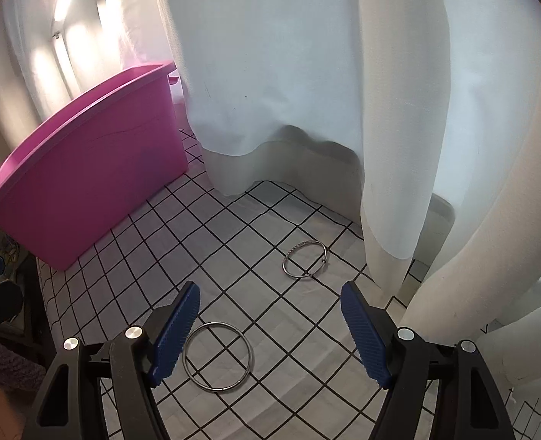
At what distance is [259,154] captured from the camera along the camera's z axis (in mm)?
304

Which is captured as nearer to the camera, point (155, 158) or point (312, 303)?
point (312, 303)

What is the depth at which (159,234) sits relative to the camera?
11.81 inches

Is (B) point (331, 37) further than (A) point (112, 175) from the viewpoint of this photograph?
No

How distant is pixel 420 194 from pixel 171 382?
0.890 ft

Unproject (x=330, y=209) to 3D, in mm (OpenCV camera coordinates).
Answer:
(78, -14, 303)

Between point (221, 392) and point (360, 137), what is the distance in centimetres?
28.7

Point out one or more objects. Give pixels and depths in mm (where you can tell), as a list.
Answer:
- smaller bangle (284,263)
- larger plain bangle (250,352)
- lit lamp (64,3)
- pink tub (89,160): 225 mm

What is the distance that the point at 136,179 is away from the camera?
0.306 m

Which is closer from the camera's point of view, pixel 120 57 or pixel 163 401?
pixel 163 401

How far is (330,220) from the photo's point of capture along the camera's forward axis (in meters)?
0.291

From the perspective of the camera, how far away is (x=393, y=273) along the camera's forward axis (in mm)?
196

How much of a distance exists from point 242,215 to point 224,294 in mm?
110

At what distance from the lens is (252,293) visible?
0.239 m

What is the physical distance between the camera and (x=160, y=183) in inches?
13.68

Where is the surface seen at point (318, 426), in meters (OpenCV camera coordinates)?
(0.043, 0.184, 0.147)

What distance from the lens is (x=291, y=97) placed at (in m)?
0.252

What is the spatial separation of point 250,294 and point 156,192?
0.785 feet
